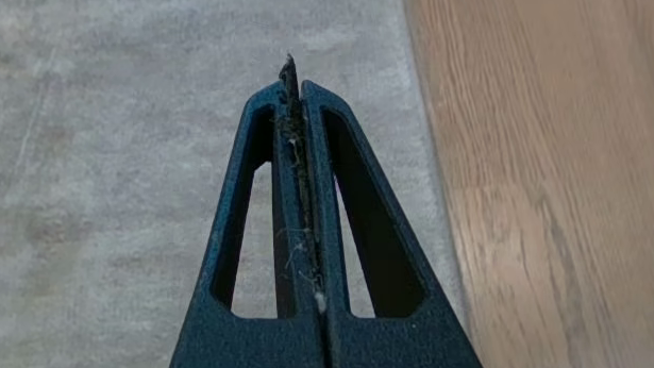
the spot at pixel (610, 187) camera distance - 78 centimetres
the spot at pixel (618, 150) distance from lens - 80 centimetres
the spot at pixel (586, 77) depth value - 84 centimetres
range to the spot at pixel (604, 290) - 74 centimetres
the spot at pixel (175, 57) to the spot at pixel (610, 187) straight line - 51 centimetres
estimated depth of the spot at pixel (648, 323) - 73 centimetres
